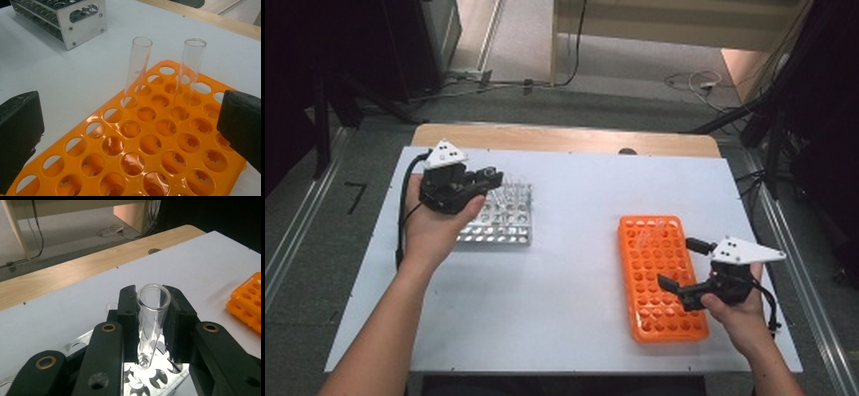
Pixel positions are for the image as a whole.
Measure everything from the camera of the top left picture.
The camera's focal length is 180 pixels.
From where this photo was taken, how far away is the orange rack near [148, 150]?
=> The orange rack near [148, 150] sits about 149 millimetres away.
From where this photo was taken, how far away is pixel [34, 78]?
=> Pixel [34, 78] sits about 273 millimetres away.
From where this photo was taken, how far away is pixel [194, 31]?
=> Pixel [194, 31] sits about 367 millimetres away.
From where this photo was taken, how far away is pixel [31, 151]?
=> Pixel [31, 151] sits about 71 millimetres away.
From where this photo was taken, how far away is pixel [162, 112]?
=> Pixel [162, 112] sits about 171 millimetres away.
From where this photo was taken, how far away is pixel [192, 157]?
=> Pixel [192, 157] sits about 142 millimetres away.
